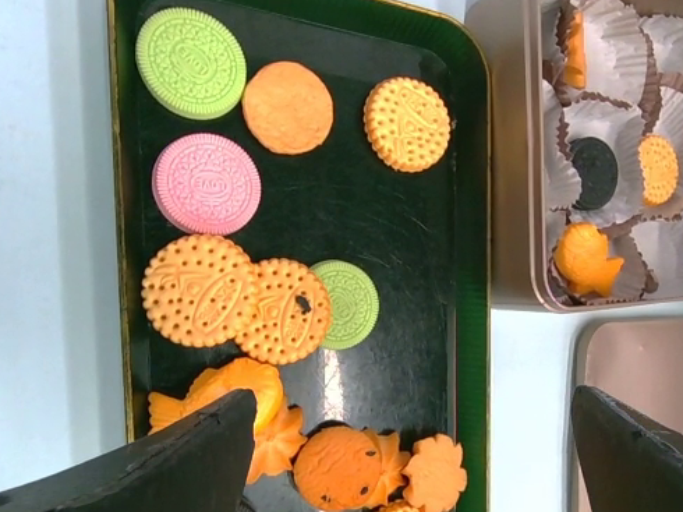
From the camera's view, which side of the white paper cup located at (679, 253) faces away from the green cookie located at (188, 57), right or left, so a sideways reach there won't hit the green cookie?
right
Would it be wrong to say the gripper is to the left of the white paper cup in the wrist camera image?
no
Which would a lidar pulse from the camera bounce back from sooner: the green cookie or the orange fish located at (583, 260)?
the green cookie
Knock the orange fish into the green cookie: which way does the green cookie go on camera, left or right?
left
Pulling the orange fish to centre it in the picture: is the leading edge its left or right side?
left
